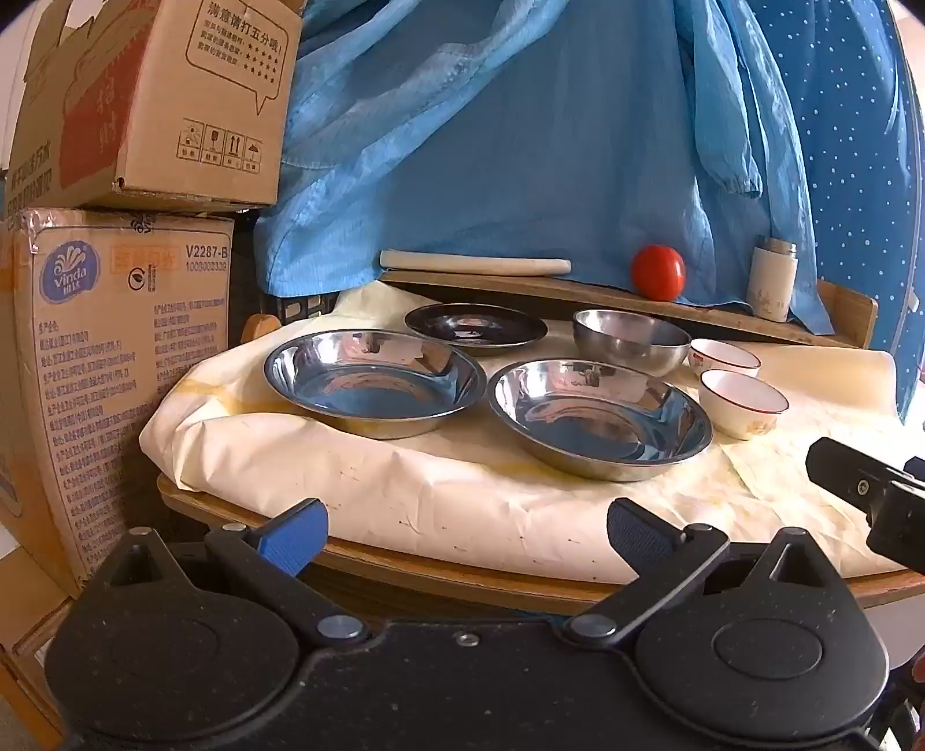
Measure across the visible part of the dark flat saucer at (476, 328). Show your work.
Real size ≈ 15.8 cm
Edges: (405, 322), (544, 336)
Apparent size = √((544 − 405)² + (336 − 322)²) = 140 px
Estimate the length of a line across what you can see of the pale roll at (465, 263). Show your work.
Real size ≈ 24.4 cm
Edges: (379, 259), (571, 269)
Apparent size = √((571 − 379)² + (269 − 259)²) = 192 px
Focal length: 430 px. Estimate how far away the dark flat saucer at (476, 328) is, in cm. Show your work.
Distance from the camera = focal length × real size / apparent size = 430 × 15.8 / 140 = 48.5 cm
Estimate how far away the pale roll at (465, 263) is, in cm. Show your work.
Distance from the camera = focal length × real size / apparent size = 430 × 24.4 / 192 = 54.6 cm
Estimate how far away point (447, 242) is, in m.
0.529
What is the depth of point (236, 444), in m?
0.221
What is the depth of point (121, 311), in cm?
22.3
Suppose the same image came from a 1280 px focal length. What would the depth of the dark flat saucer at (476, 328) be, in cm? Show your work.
Distance from the camera = focal length × real size / apparent size = 1280 × 15.8 / 140 = 144.5 cm
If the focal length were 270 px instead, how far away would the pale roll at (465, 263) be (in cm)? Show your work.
Distance from the camera = focal length × real size / apparent size = 270 × 24.4 / 192 = 34.3 cm
